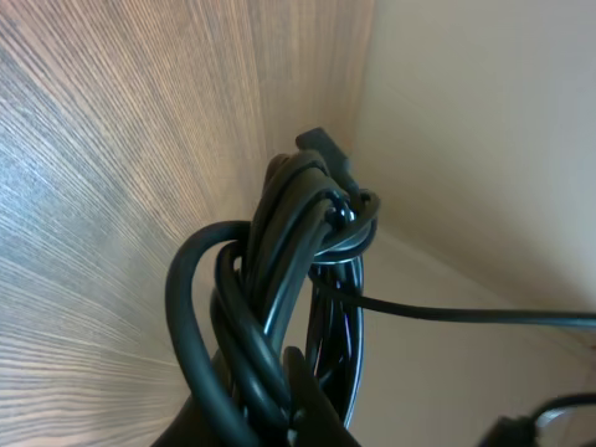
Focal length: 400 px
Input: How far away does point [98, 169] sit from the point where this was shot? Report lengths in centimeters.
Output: 24.5 centimeters
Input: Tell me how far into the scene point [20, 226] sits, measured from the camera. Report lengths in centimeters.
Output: 21.4 centimeters
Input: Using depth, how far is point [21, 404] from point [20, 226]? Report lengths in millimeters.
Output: 184 millimeters
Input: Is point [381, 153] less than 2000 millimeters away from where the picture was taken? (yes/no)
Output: Yes
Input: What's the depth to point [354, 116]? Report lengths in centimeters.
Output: 70.4 centimeters
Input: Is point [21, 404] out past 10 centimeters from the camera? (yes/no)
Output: Yes
